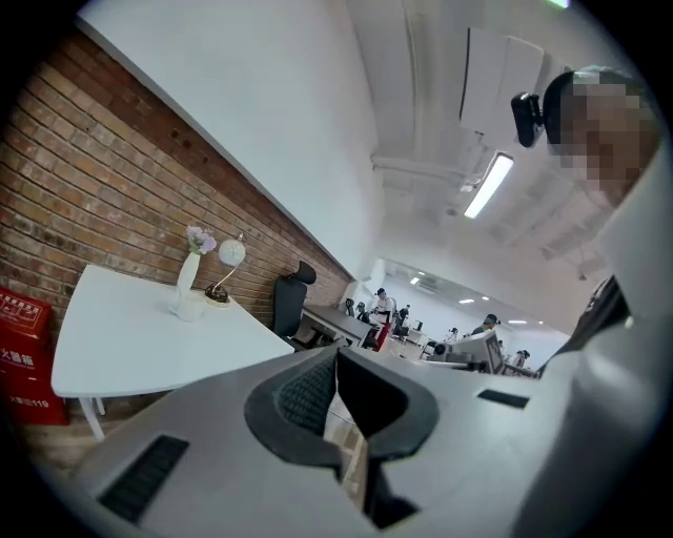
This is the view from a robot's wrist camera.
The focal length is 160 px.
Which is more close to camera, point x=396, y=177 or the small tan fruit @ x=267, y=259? small tan fruit not found
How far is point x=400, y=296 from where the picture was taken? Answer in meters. 5.98 m
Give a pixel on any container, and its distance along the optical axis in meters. x=190, y=307, 0.45 m
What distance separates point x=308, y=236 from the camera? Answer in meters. 1.46 m
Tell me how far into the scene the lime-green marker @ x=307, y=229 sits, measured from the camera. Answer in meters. can't see any lime-green marker
